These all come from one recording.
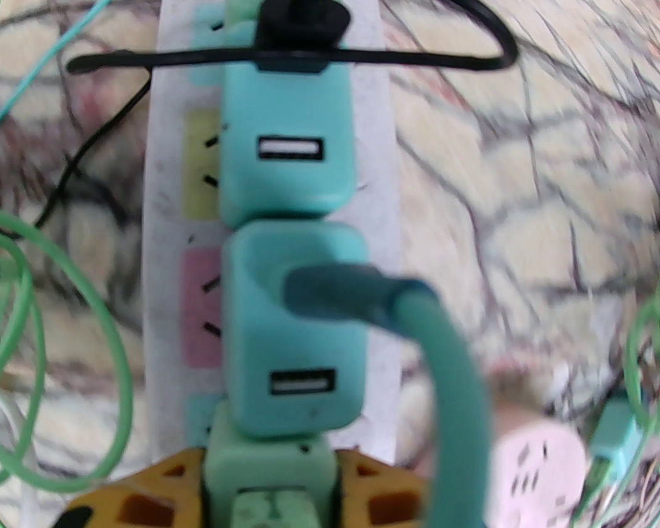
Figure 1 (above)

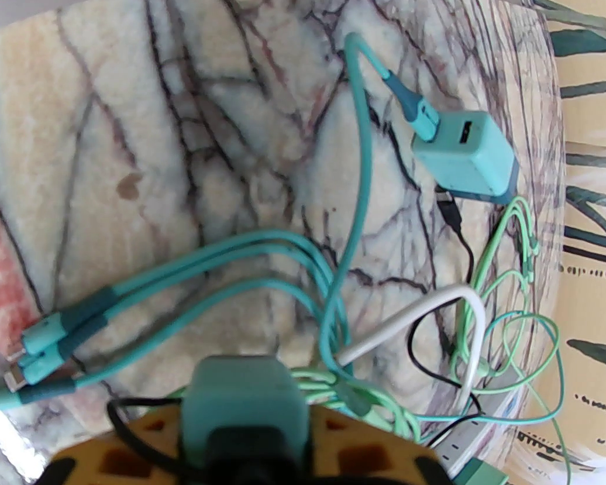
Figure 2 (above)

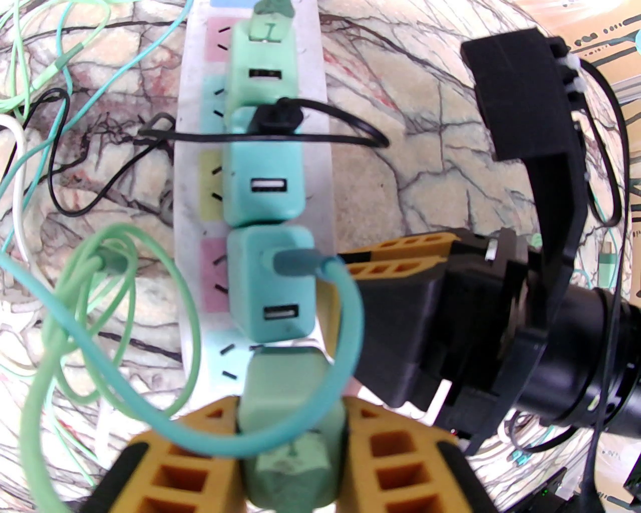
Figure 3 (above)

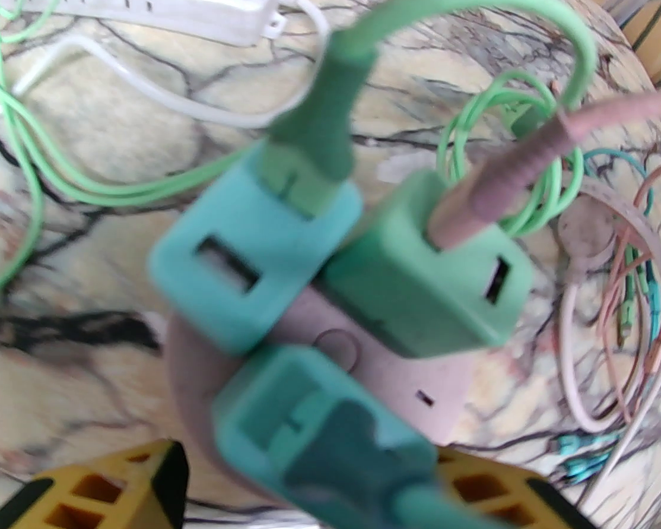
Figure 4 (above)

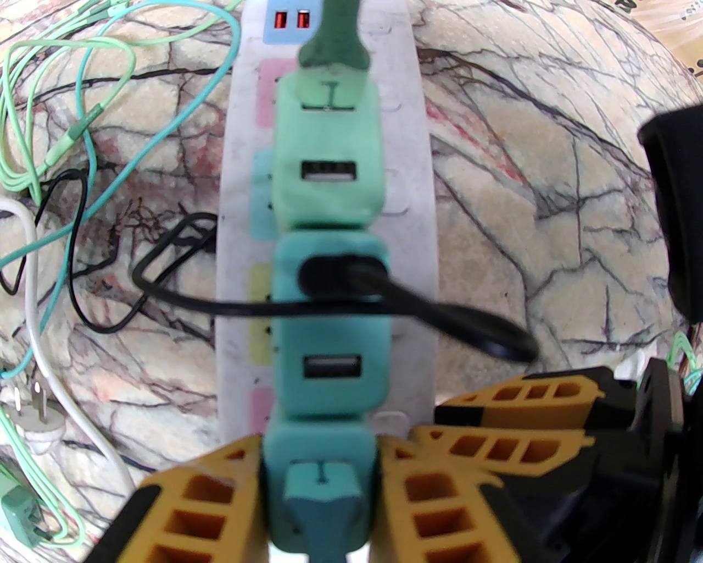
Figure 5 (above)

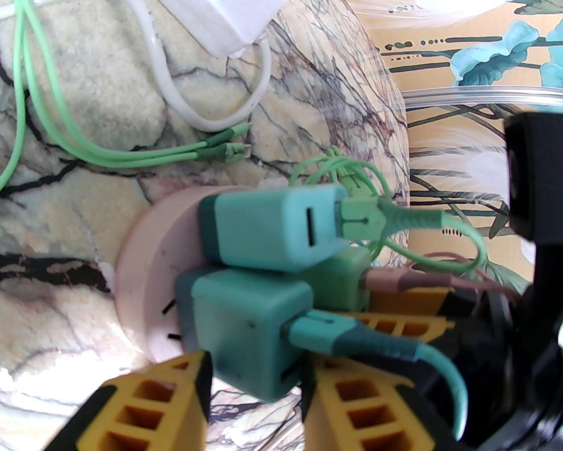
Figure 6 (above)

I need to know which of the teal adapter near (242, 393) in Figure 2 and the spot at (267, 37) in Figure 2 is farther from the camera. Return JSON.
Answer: {"result": "spot at (267, 37) in Figure 2"}
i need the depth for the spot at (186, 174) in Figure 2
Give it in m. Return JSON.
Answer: {"result_m": 0.112}
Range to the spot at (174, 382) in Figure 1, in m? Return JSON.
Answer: {"result_m": 0.095}
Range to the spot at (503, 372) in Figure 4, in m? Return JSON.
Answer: {"result_m": 0.165}
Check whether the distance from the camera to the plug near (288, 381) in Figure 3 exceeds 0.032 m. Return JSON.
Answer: {"result": true}
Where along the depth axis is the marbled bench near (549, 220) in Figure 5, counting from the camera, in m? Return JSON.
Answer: {"result_m": 0.160}
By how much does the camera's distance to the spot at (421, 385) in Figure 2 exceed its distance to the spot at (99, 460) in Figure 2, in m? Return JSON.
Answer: {"result_m": 0.175}
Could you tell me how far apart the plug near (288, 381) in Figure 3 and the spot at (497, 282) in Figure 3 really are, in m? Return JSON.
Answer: {"result_m": 0.067}
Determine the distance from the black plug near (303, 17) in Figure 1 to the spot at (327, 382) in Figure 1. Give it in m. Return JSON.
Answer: {"result_m": 0.064}
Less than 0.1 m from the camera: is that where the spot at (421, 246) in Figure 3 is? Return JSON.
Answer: {"result": false}
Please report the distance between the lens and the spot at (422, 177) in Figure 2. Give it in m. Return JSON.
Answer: {"result_m": 0.184}
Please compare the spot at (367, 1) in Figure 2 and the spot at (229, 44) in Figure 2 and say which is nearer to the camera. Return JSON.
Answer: {"result": "spot at (229, 44) in Figure 2"}
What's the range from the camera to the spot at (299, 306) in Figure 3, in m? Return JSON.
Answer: {"result_m": 0.112}
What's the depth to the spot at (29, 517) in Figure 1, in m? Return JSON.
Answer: {"result_m": 0.117}
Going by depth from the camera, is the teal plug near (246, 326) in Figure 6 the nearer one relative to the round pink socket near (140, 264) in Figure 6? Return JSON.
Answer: {"result": true}
